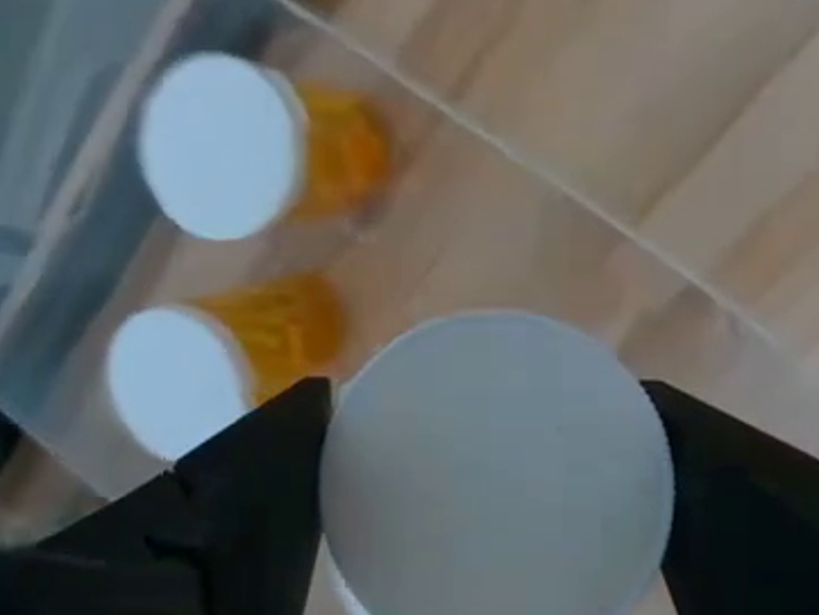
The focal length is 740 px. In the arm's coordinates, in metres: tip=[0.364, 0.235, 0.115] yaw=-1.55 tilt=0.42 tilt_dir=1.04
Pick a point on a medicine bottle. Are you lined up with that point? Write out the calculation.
Medicine bottle: pixel (491, 475)
Where the gripper would land: (490, 423)
Gap right in the image ≈ 0.006 m
Gap up in the image ≈ 0.000 m
Image right, in the arm's axes = (cos(yaw), sin(yaw)) = (cos(-1.55), sin(-1.55)) = (0.021, -1.000)
Image up, in the arm's axes = (-sin(yaw), cos(yaw)) = (1.000, 0.021)
Move = gap right · image right + gap up · image up = 0.006 · (0.021, -1.000) + 0.000 · (1.000, 0.021) = (0.000, -0.006) m
New position = tip + move = (0.364, 0.235) + (0.000, -0.006) = (0.364, 0.229) m
Length of the move = √(0.000² + (-0.006)²) = 0.006 m
Lined up (within 0.02 m)? 0.006 < 0.02, so yes
